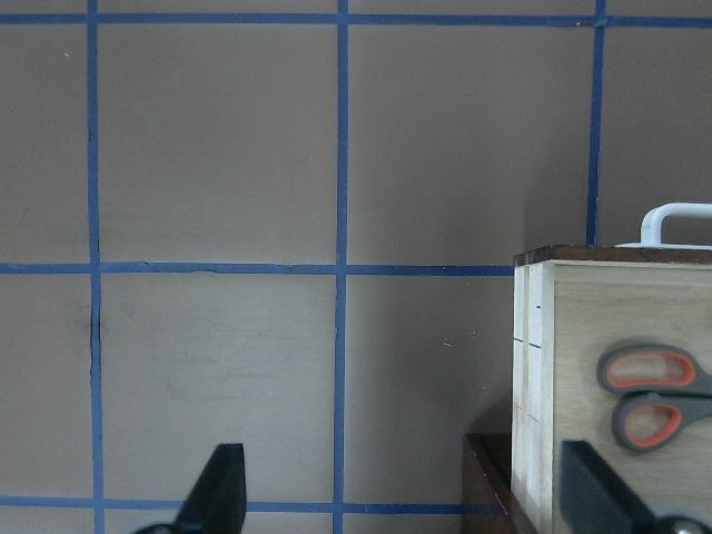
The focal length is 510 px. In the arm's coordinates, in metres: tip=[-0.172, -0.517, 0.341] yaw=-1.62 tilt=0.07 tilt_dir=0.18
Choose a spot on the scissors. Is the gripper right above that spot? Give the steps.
Scissors: at (663, 384)
Where the gripper would land: (377, 312)
Offset right in the image ≈ 0.208 m
Offset up in the image ≈ -0.039 m
Image right, in the arm's axes = (cos(yaw), sin(yaw)) = (cos(-1.62), sin(-1.62)) = (-0.049, -0.999)
Image up, in the arm's axes = (-sin(yaw), cos(yaw)) = (0.999, -0.049)
Move = offset right × image right + offset up × image up = 0.208 × (-0.049, -0.999) + (-0.039) × (0.999, -0.049) = (-0.049, -0.206) m
New position = tip + move = (-0.172, -0.517) + (-0.049, -0.206) = (-0.221, -0.723) m
Distance to move = √((-0.049)² + (-0.206)²) = 0.212 m
Lined up (within 0.02 m)? 0.212 ≥ 0.02, so no
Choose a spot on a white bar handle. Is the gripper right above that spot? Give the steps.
White bar handle: at (651, 228)
Where the gripper would land: (377, 312)
Offset right in the image ≈ 0.188 m
Offset up in the image ≈ 0.075 m
Image right, in the arm's axes = (cos(yaw), sin(yaw)) = (cos(-1.62), sin(-1.62)) = (-0.049, -0.999)
Image up, in the arm's axes = (-sin(yaw), cos(yaw)) = (0.999, -0.049)
Move = offset right × image right + offset up × image up = 0.188 × (-0.049, -0.999) + 0.075 × (0.999, -0.049) = (0.066, -0.191) m
New position = tip + move = (-0.172, -0.517) + (0.066, -0.191) = (-0.106, -0.708) m
Distance to move = √(0.066² + (-0.191)²) = 0.202 m
Lined up (within 0.02 m)? 0.202 ≥ 0.02, so no
